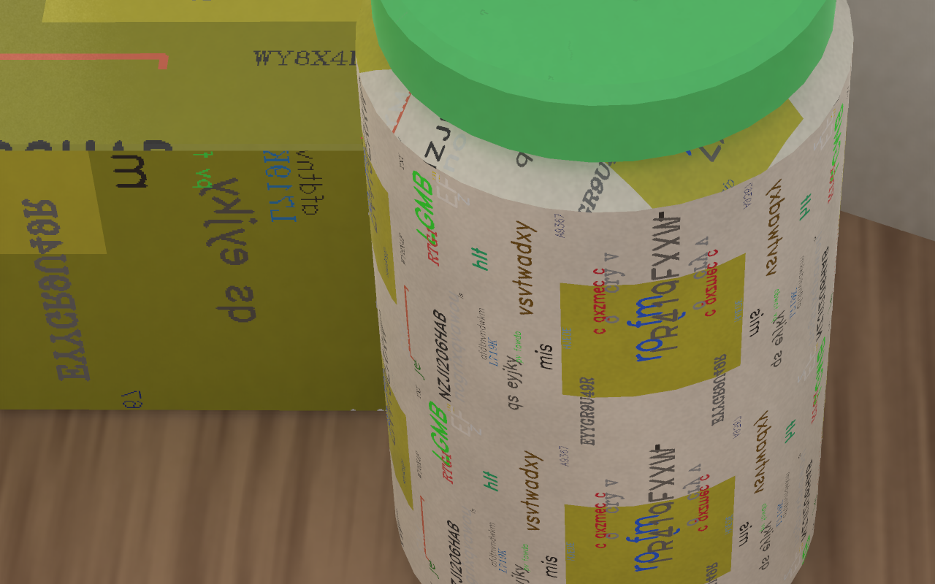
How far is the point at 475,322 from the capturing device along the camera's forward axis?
45.3 cm

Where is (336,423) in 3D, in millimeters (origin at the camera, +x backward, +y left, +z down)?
(-555, 24, 24)

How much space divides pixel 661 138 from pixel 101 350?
15.7 centimetres

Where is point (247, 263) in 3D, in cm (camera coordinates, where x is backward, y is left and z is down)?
(-52.6, 3.8, -0.5)

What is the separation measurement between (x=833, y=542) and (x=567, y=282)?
4.55 inches

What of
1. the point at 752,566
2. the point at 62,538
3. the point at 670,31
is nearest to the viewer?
the point at 670,31

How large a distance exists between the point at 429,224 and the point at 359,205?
0.071 meters

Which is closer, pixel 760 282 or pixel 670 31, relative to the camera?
pixel 670 31

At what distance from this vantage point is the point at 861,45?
55.3 centimetres

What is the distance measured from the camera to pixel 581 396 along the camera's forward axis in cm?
45.7

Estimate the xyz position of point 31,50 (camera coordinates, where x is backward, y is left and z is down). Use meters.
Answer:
(-0.522, 0.074, -0.041)

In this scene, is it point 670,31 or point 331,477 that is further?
point 331,477

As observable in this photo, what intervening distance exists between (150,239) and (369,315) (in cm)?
4.1

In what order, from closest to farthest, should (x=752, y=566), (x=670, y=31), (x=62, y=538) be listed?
(x=670, y=31), (x=752, y=566), (x=62, y=538)

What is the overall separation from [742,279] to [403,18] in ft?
0.209

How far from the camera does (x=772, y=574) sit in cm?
51.0

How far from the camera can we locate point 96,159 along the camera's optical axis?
50.9 cm

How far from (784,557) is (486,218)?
0.106 meters

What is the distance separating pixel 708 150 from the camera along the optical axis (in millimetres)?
428

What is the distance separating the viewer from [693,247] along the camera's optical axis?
0.435 m

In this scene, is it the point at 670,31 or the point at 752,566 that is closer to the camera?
the point at 670,31

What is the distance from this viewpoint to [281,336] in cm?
54.0

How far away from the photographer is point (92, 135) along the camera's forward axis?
0.508 m
